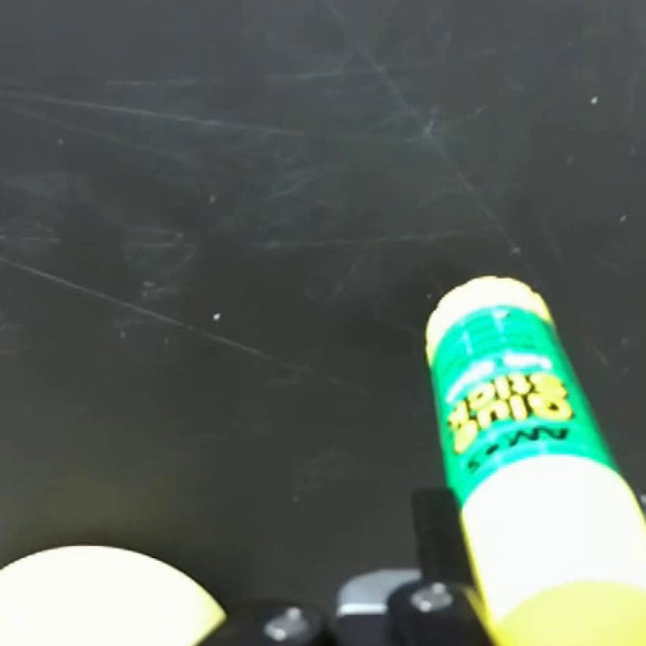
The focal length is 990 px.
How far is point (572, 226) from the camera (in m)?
0.244
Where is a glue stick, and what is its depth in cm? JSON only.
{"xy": [581, 603], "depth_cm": 13.7}
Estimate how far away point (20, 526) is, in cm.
28.3
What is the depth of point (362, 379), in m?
0.262
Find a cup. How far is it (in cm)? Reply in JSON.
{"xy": [83, 620], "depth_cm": 25.1}
